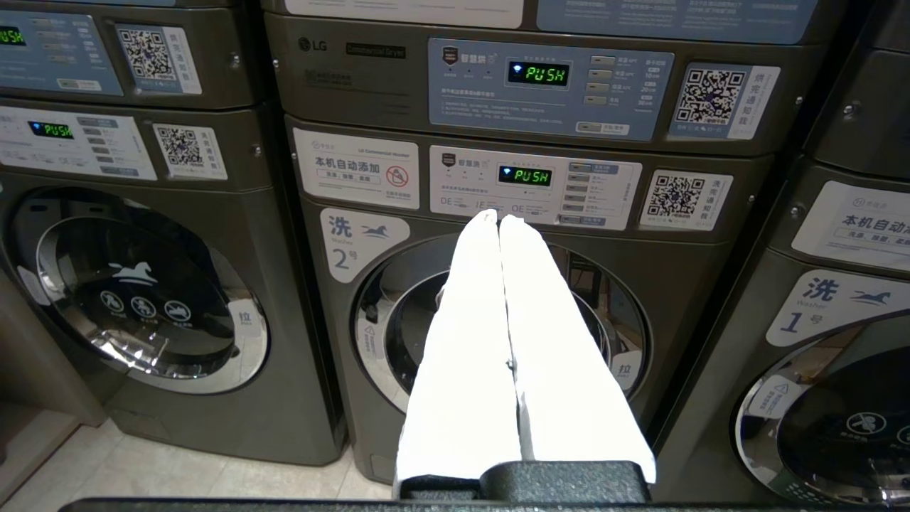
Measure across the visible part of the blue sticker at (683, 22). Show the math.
Real span ≈ 28.2 cm
Opposite edges: (537, 22), (808, 22)
Span in the image = 808 − 537 = 271 px
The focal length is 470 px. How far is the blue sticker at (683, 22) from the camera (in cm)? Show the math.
Distance from the camera = focal length × real span ÷ span in the image = 470 × 28.2 ÷ 271 = 48.9 cm
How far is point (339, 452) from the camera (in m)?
1.249
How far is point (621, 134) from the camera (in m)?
0.578
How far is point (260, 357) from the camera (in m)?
0.987
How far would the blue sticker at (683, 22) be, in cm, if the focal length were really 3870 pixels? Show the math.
Distance from the camera = focal length × real span ÷ span in the image = 3870 × 28.2 ÷ 271 = 402.7 cm
